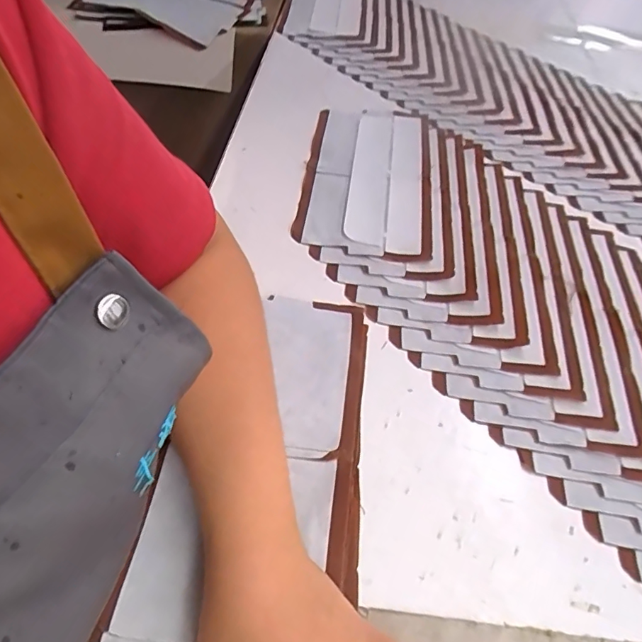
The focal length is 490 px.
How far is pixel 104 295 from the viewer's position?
0.200 meters

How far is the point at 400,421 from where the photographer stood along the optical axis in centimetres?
34.1

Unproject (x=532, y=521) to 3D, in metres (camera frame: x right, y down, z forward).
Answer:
(0.131, 0.124, 0.302)

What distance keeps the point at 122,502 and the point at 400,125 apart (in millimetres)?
519

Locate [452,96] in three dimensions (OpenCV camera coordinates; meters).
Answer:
(0.163, -0.279, 0.605)

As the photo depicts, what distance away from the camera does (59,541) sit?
176 mm

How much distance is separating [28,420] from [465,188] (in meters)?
0.460

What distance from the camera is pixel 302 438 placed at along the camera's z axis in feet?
1.036

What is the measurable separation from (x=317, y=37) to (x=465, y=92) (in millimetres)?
232

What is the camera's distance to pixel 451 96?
0.606m

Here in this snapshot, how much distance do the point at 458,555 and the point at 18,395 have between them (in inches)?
9.77

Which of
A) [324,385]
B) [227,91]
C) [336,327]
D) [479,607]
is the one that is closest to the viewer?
[479,607]

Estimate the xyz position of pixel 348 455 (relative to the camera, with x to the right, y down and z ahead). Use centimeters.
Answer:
(1.8, 8.5, 30.6)

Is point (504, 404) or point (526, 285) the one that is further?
point (526, 285)

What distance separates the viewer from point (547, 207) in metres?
0.484

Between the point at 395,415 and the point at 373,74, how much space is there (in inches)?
19.65

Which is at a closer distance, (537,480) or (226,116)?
(537,480)

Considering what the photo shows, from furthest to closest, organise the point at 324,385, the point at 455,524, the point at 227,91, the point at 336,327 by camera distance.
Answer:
the point at 227,91 → the point at 336,327 → the point at 324,385 → the point at 455,524

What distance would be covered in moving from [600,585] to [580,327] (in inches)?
7.32

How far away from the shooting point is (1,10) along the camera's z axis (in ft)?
0.583

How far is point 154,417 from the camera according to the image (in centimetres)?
21.0

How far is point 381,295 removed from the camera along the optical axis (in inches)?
16.08
